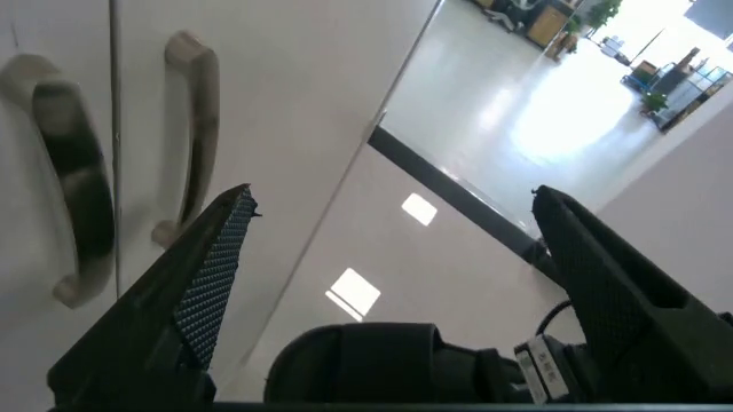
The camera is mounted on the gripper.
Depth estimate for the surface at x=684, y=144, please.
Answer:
It's about 111 centimeters away.
